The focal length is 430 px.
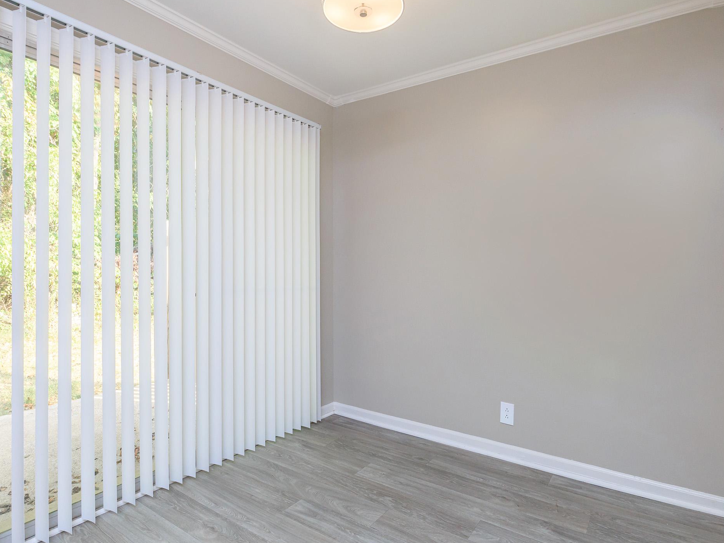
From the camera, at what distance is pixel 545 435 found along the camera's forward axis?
8.61 ft

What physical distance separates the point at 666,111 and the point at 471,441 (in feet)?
7.55

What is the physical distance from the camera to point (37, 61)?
193cm

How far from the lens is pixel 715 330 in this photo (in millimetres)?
2151

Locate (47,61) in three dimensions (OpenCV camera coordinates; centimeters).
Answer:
(-138, -92, 194)

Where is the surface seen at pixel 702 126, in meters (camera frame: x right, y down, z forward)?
(1.76, -0.75, 2.20)

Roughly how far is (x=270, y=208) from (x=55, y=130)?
1286mm

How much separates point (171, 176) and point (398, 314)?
5.96ft

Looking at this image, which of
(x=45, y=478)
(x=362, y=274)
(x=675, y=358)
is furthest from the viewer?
(x=362, y=274)

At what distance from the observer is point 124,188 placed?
2.21 m

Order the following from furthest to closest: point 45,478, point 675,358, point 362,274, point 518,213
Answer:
point 362,274, point 518,213, point 675,358, point 45,478

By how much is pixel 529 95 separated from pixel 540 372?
5.75 ft

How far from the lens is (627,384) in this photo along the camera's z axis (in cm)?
237

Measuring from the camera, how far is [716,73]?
217cm

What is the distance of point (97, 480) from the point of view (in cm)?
242

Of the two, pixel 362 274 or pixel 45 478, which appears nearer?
pixel 45 478

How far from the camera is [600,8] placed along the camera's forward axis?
2.33 meters

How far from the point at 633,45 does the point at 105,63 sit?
110 inches

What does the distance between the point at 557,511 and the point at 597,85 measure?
2383 mm

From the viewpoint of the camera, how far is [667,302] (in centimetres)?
227

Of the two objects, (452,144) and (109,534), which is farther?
(452,144)

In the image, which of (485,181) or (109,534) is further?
(485,181)

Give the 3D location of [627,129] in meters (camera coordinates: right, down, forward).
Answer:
(1.50, -0.79, 2.40)
